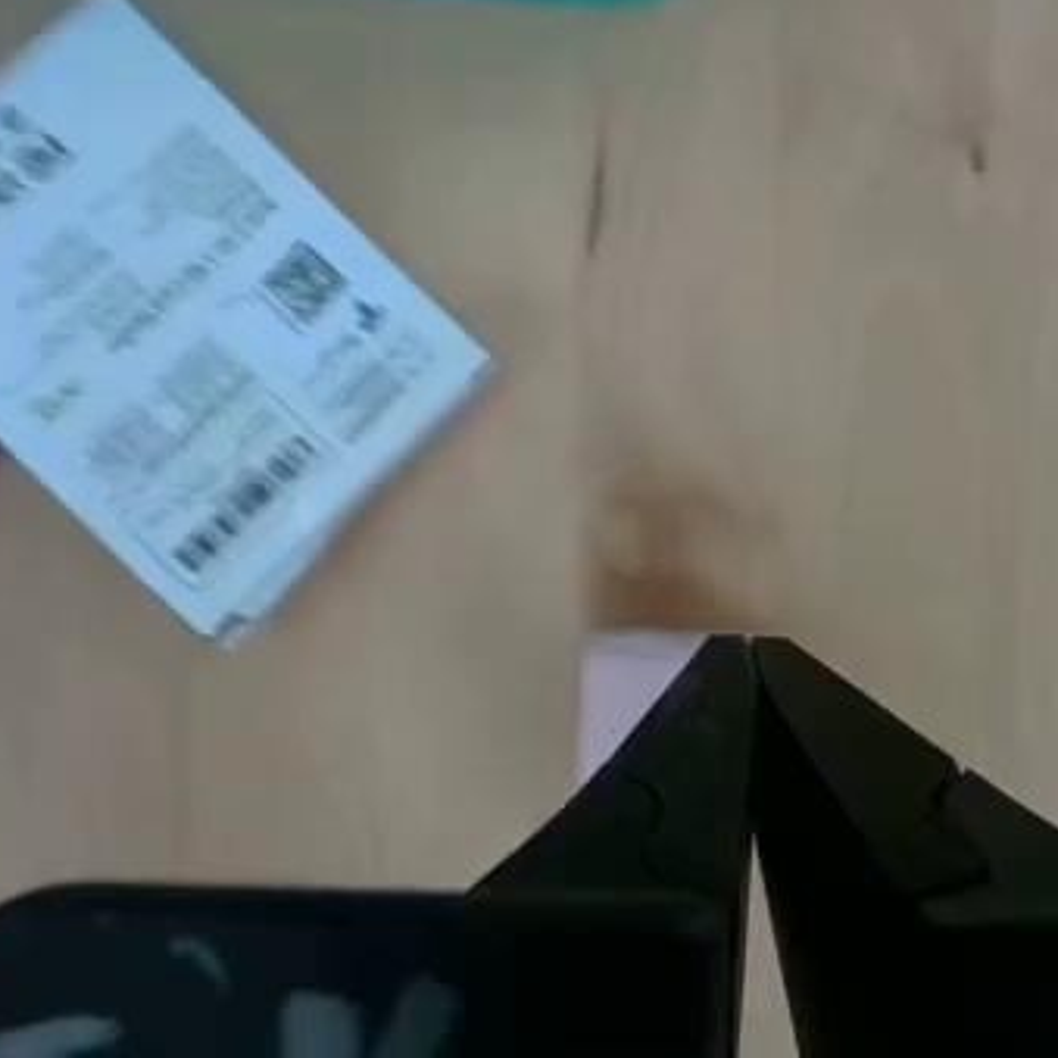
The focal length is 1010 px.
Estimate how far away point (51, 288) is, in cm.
20.4
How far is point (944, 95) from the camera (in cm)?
22.7
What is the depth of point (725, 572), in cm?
22.6
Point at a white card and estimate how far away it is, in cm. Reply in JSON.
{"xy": [148, 310], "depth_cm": 20.6}
